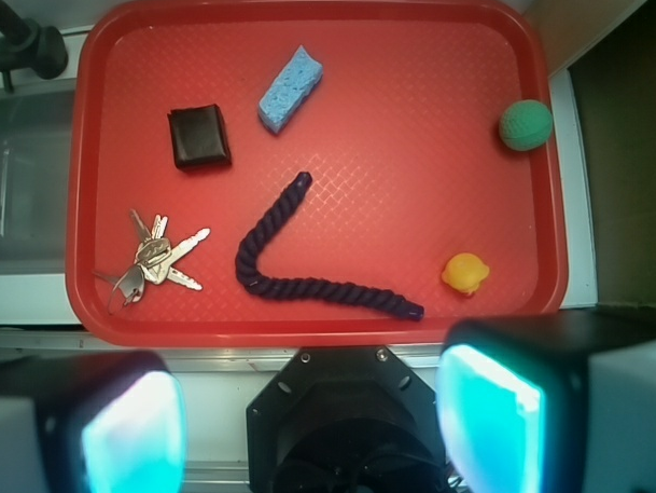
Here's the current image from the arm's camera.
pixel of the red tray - (418, 68)
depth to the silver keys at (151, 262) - 28.3 centimetres.
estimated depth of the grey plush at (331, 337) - No grey plush in view.
